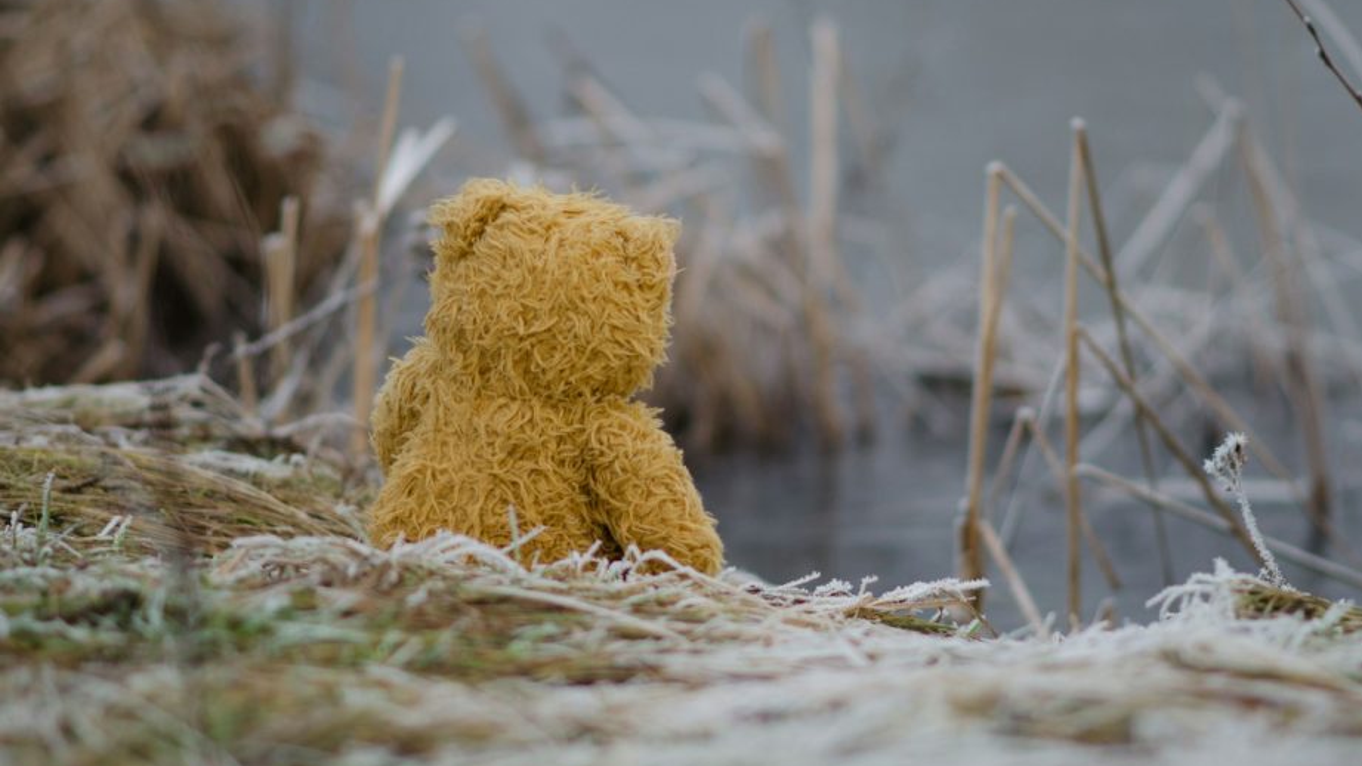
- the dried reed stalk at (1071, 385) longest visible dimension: 35 centimetres
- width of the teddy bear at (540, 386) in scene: 15 centimetres
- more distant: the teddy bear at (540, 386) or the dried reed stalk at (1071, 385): The dried reed stalk
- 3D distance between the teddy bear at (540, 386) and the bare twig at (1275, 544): 58 centimetres
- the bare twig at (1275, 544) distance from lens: 145 centimetres
